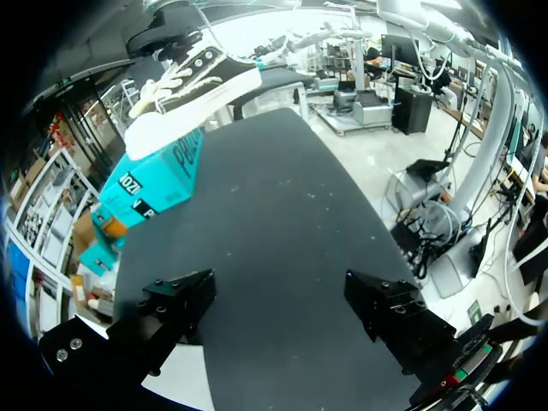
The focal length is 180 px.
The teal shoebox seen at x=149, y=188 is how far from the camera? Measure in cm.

38.0 centimetres

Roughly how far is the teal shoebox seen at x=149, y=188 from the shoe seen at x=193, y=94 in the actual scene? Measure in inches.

12.7 inches

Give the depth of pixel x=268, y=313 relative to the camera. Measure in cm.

24.5 centimetres

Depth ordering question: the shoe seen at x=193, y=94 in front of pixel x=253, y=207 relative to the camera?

Yep

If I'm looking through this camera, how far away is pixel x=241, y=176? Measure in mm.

454 millimetres

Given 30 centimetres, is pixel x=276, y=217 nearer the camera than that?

Nope

